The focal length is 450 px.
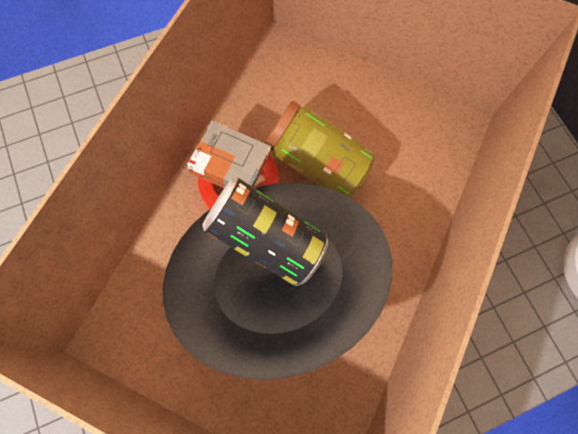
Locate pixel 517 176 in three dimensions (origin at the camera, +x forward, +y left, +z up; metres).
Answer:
(0.446, -0.227, 0.040)

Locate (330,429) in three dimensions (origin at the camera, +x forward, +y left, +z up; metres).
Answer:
(0.559, -0.051, -0.264)

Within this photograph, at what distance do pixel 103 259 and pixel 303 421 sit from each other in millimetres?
324

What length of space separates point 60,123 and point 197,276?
1.186 ft

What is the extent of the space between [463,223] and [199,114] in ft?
1.287

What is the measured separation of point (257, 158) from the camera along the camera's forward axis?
580 millimetres

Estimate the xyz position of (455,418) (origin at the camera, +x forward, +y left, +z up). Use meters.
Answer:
(0.568, -0.210, -0.255)

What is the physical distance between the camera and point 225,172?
0.565 meters

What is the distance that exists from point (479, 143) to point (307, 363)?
0.454m

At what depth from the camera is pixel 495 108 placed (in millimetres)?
695

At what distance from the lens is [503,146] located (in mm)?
552

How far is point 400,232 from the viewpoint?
0.643 metres

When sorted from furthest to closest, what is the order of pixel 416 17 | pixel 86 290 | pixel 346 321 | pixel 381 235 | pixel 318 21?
pixel 318 21
pixel 416 17
pixel 86 290
pixel 381 235
pixel 346 321

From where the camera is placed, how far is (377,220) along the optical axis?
25.51 inches

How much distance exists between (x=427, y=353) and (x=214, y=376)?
0.271 metres

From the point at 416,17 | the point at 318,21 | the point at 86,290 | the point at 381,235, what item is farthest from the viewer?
the point at 318,21

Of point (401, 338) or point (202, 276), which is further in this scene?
point (401, 338)

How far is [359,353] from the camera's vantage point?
589mm

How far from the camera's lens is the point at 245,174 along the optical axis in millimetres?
569

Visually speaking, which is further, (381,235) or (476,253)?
(381,235)

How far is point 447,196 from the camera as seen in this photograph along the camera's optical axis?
2.171 ft

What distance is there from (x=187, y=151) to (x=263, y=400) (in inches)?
14.30

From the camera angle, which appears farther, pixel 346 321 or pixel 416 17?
pixel 416 17
